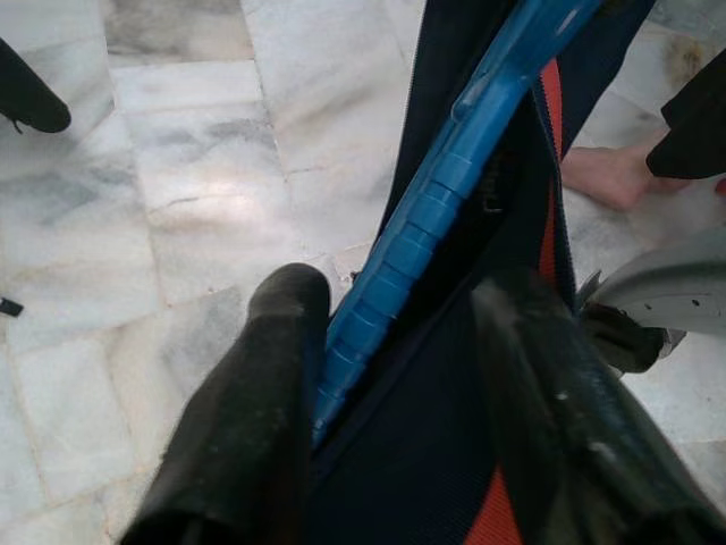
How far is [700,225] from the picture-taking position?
92.3 cm

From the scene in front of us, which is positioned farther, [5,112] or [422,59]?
[5,112]

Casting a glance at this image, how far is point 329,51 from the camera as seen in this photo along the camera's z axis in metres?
1.010

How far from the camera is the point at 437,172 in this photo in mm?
130

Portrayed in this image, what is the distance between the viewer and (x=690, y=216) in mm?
928

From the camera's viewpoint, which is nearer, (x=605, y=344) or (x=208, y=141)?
(x=605, y=344)

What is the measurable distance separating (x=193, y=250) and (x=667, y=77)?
3.722ft

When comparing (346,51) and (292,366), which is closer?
(292,366)

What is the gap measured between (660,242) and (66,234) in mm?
1168

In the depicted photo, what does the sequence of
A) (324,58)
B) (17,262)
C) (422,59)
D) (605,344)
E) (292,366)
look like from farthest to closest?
(324,58)
(17,262)
(605,344)
(422,59)
(292,366)

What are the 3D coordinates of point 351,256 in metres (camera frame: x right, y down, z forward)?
(-0.027, -0.036, 0.862)

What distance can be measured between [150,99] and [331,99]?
0.390 m

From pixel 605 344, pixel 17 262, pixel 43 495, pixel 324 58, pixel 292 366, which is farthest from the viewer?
pixel 324 58

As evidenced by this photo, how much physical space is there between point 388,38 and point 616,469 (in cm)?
110.8

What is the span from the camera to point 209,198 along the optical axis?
89.1 cm

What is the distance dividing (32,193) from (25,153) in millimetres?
97

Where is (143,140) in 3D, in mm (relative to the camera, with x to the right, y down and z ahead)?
(-459, -278, 931)

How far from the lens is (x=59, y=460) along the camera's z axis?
73.4cm

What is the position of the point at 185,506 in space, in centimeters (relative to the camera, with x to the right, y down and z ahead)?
(-2.6, 3.3, 6.4)

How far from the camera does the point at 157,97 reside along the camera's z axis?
96.6 cm

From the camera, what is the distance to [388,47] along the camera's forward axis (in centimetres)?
101.7

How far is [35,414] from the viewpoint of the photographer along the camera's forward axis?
29.70 inches

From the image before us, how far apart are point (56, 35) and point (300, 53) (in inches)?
21.86
